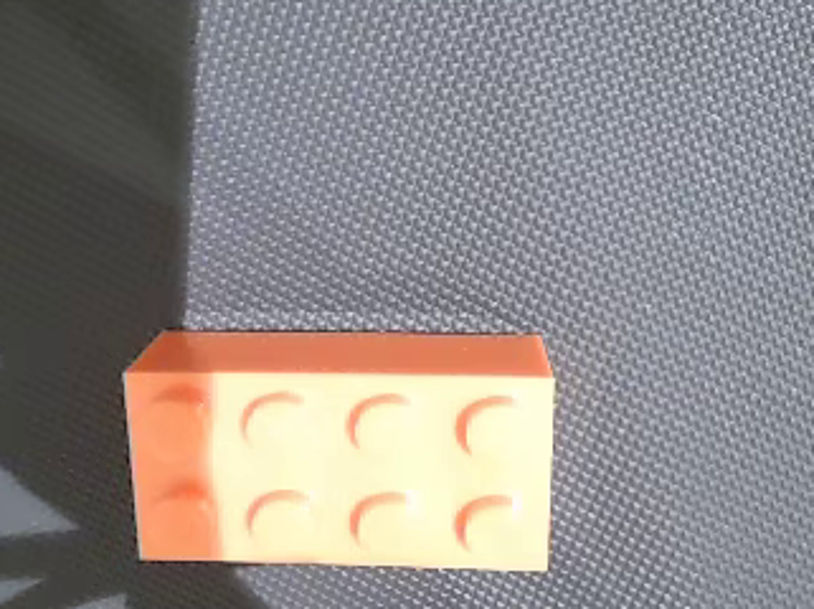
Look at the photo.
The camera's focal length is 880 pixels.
- What does the lego block located at (x=348, y=450) measure lengthwise? A rough figure will do.
- 0.04 m
- The lego block located at (x=348, y=450) width? A rough figure will do.
- 0.02 m
- I'd like the distance from the camera to the lego block located at (x=348, y=450). A rough figure will do.
- 0.07 m
